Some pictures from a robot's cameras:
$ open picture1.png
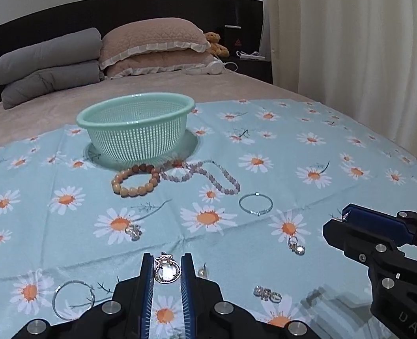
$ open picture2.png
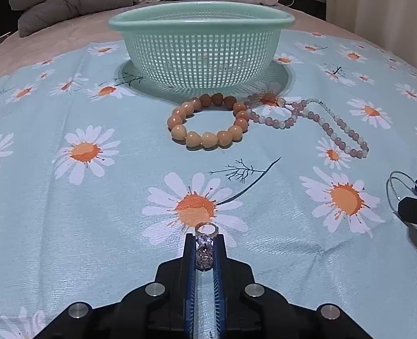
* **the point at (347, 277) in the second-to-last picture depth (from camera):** 0.21 meters
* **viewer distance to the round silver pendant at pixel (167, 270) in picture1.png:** 0.11 meters
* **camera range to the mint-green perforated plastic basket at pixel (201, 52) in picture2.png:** 0.19 meters
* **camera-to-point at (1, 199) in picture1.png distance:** 0.29 meters
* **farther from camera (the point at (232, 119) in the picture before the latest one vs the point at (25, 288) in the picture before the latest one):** the point at (232, 119) in the picture before the latest one
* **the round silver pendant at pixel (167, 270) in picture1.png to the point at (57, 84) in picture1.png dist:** 1.36 meters
